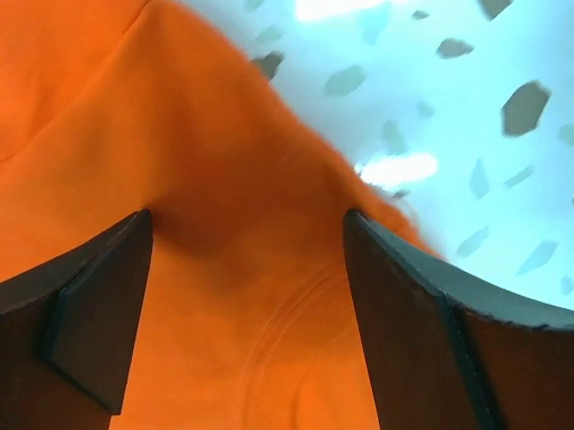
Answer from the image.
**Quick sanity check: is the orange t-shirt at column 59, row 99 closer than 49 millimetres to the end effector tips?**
nope

